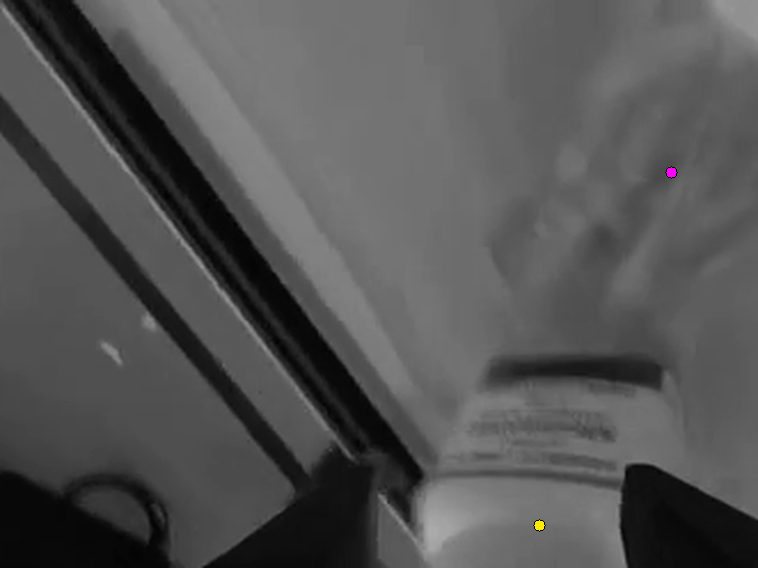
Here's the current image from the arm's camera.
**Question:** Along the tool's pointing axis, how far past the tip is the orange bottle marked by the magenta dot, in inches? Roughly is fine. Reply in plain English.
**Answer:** 1 inch from the fingertips.

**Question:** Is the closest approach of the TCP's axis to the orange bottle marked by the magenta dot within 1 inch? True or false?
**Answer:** false

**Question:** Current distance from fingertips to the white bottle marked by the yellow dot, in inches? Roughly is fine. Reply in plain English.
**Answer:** About 1 inch from the white bottle marked by the yellow dot.

